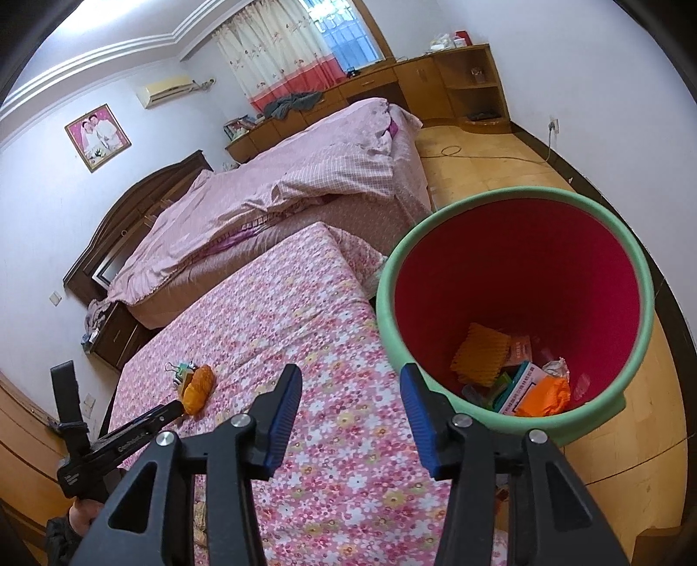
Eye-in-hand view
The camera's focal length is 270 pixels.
Q: is pixel column 474, row 270 closer than 0.1 m to the camera
Return JSON.
A: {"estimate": false}
Q: is pixel column 519, row 208 closer than 0.4 m to the camera
Return JSON.
A: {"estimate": true}
Q: is pixel column 439, row 197 closer than 2 m to the camera
Return JSON.
A: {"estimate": true}
Q: is pixel column 162, row 133 closer than 1 m to the camera
Return JSON.
A: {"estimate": false}
Q: is pixel column 198, row 96 closer than 1 m to the camera
Return JSON.
A: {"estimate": false}
